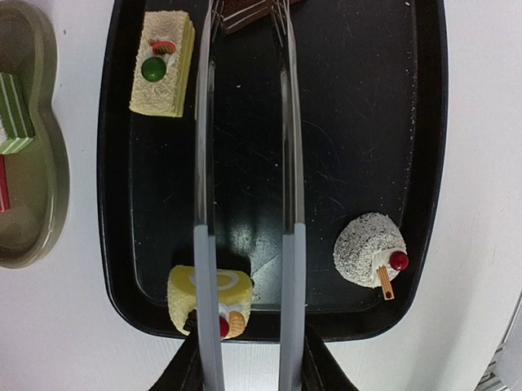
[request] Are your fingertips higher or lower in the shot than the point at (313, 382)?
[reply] higher
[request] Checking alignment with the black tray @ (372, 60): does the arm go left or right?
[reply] right
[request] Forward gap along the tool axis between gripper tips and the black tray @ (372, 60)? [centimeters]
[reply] about 14.5 centimeters
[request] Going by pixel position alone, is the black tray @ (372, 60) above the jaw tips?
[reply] yes
